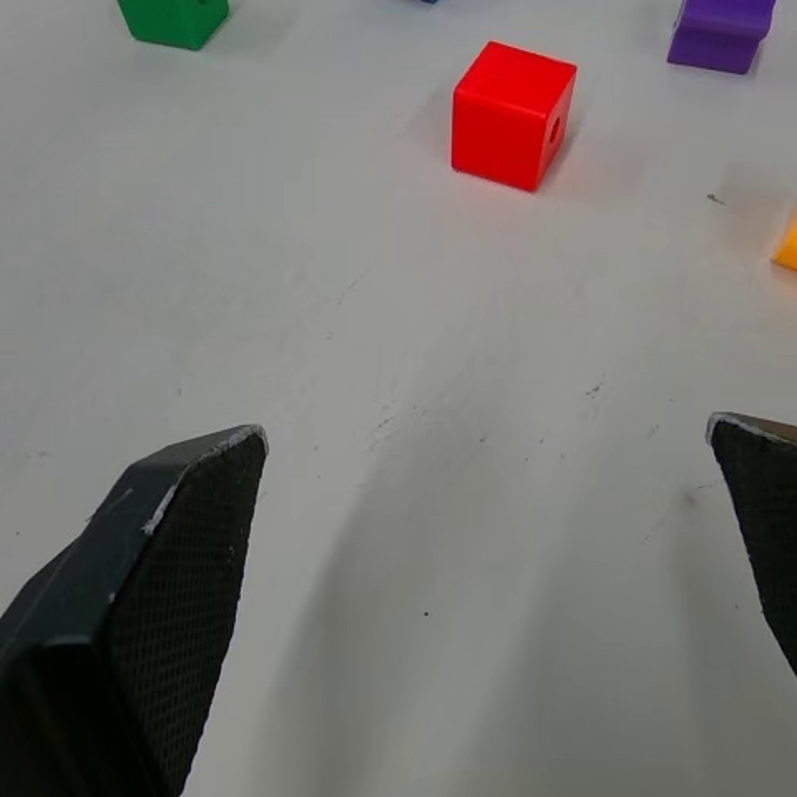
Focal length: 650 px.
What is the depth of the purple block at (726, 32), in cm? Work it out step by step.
Physical size ≈ 3.0 cm
Edges: (676, 24), (763, 38)
Size in the image = √((763 - 676)² + (38 - 24)²) = 88 px
Depth = focal length · physical size / size in the image = 650 · 3.0 / 88 = 22.2 cm
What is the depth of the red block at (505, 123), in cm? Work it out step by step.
Physical size ≈ 3.9 cm
Edges: (490, 177), (527, 52)
Size in the image = √((527 - 490)² + (177 - 52)²) = 130 px
Depth = focal length · physical size / size in the image = 650 · 3.9 / 130 = 19.5 cm
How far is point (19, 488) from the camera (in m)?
0.152
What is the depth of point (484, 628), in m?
0.134
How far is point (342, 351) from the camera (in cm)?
17.2
